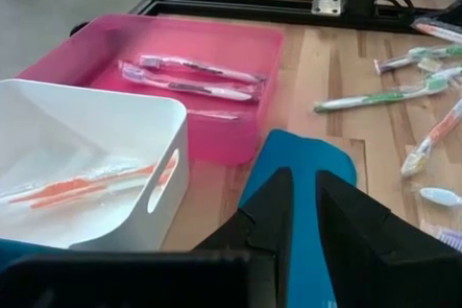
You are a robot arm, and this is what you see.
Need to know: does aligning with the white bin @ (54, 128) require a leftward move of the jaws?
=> yes
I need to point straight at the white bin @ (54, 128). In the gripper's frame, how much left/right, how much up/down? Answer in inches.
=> 9.2 inches to the left and 2.6 inches down
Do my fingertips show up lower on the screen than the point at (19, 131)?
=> yes
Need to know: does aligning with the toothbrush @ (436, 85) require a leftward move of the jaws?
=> no
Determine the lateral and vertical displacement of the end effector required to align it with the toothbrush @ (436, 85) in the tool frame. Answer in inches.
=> 8.0 inches to the right and 1.9 inches down
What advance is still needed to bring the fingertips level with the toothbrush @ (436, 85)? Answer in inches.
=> around 13.4 inches
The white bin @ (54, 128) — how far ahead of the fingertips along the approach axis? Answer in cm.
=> around 21.9 centimetres
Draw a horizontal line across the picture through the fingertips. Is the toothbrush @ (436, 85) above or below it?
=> above
